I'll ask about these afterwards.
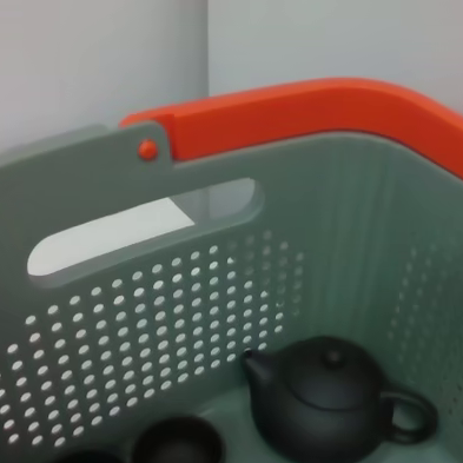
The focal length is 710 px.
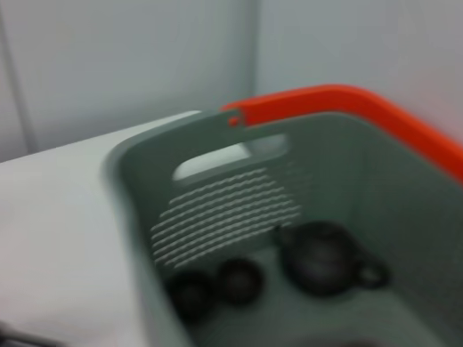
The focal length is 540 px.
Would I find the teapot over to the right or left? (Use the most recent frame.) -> right
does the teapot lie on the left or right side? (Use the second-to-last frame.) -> right
